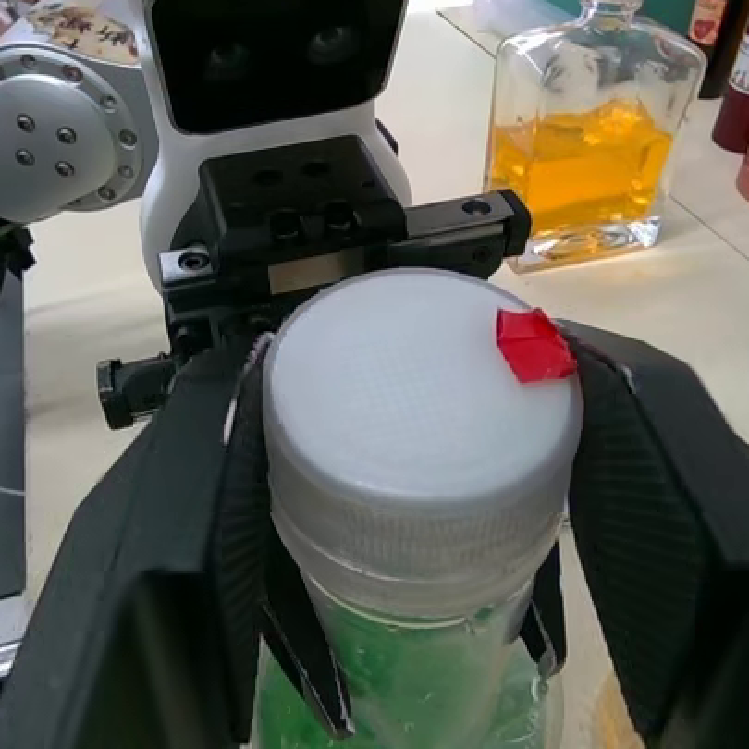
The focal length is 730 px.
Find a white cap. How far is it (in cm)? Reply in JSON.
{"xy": [420, 466], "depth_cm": 7.5}
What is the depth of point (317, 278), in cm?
13.2
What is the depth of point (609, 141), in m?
0.367
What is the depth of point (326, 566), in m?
0.085
